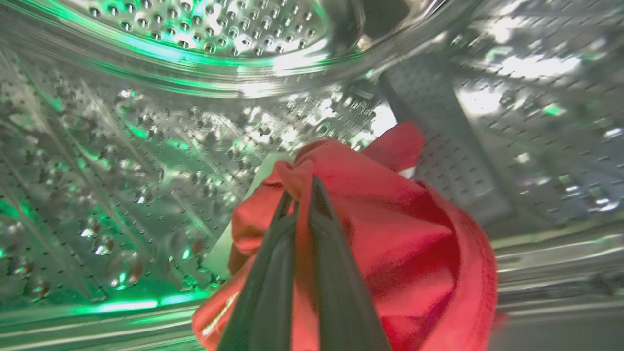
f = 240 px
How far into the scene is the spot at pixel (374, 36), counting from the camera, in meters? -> 0.291 m.
